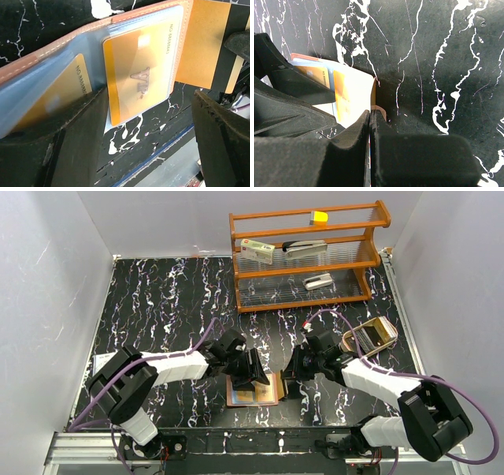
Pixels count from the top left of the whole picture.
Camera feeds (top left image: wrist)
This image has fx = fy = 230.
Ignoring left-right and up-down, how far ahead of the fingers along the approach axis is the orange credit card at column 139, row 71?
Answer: 0.012 metres
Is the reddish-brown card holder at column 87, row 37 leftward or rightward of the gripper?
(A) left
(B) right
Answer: A
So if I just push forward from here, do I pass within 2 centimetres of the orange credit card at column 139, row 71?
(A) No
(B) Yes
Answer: B
